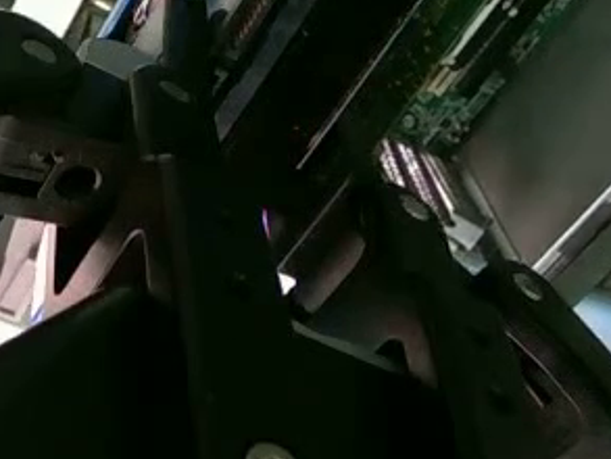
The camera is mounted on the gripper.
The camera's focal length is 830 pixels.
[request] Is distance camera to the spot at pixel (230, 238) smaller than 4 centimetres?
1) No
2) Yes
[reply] 1
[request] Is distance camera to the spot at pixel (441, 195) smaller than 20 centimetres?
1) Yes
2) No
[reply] 2
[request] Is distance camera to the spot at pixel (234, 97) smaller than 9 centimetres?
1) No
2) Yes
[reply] 1
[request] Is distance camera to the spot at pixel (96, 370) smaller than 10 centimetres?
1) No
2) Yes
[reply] 2
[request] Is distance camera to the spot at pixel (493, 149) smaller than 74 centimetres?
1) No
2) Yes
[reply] 2
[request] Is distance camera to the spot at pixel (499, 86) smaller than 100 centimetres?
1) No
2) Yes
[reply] 2
